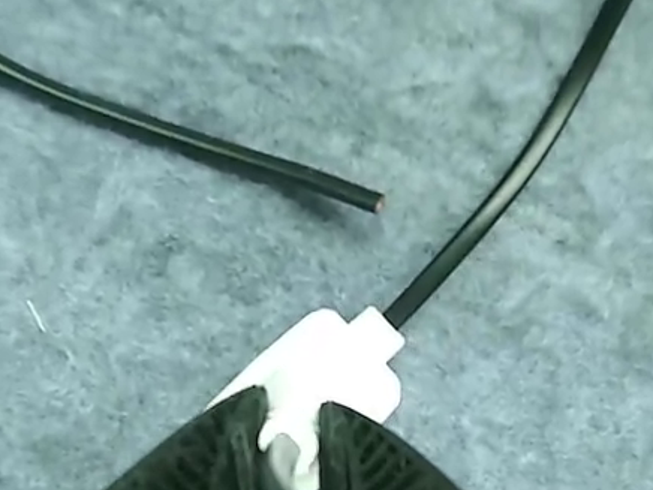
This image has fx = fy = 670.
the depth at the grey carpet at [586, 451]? 5.5 inches
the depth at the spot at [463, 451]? 5.6 inches
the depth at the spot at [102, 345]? 5.6 inches
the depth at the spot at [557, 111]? 5.2 inches
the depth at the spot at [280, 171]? 5.3 inches
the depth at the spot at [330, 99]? 5.3 inches
